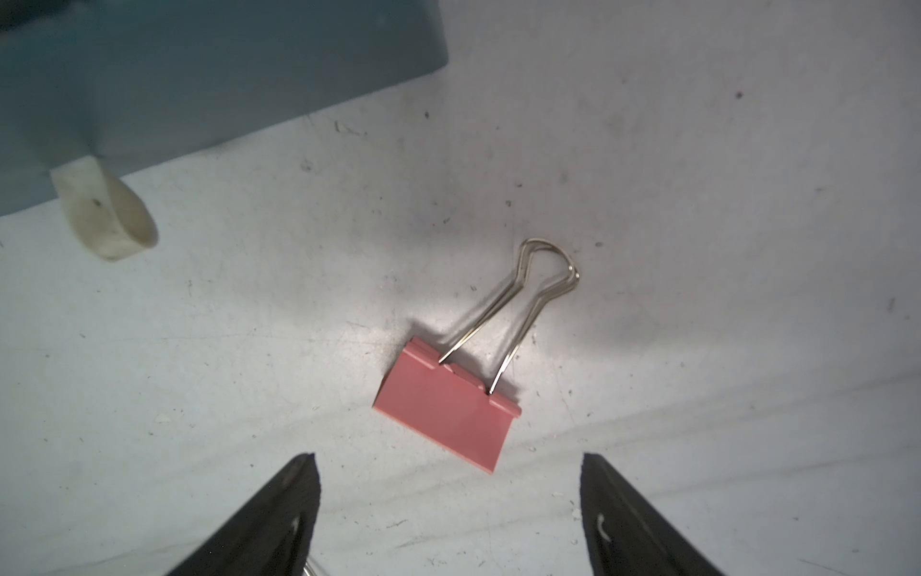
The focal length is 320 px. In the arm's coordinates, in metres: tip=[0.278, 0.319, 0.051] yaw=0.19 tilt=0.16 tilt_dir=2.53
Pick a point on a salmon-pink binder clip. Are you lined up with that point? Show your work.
Salmon-pink binder clip: pixel (433, 397)
Going straight down, the gripper lands at: (459, 410)
Error right in the image ≈ -0.009 m
Error up in the image ≈ 0.005 m
Image right, in the arm's axes = (cos(yaw), sin(yaw)) = (cos(0.19), sin(0.19)) = (0.982, 0.189)
Image up, in the arm's axes = (-sin(yaw), cos(yaw)) = (-0.189, 0.982)
Move = error right × image right + error up × image up = -0.009 × (0.982, 0.189) + 0.005 × (-0.189, 0.982) = (-0.010, 0.003) m
Target = tip + move = (0.278, 0.319) + (-0.010, 0.003) = (0.268, 0.322) m
Distance to move = √((-0.010)² + 0.003²) = 0.010 m
Lined up (within 0.02 m)? 0.010 < 0.02, so yes
